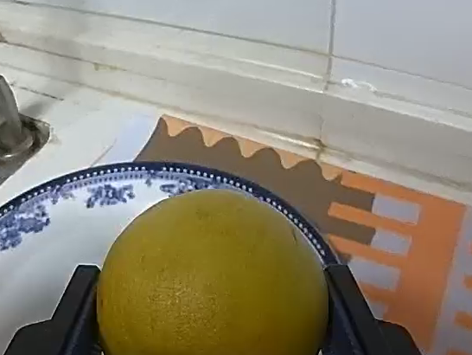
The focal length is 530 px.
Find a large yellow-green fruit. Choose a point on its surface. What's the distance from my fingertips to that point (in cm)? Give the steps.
Where the fingertips would meet: at (216, 280), depth ≈ 12.9 cm
Large yellow-green fruit: at (210, 289), depth ≈ 9.0 cm
Forward = object depth − fingertip depth = 9.0 − 12.9 = -3.9 cm
Right of the fingertips ≈ -0.1 cm
Down from the fingertips ≈ -1.0 cm
Total distance = √(forward² + right² + down²) = √((-3.9)² + (-0.1)² + (-1.0)²) = 4.0 cm
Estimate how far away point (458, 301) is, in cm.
25.1
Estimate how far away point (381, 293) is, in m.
0.261
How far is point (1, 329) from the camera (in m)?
0.248
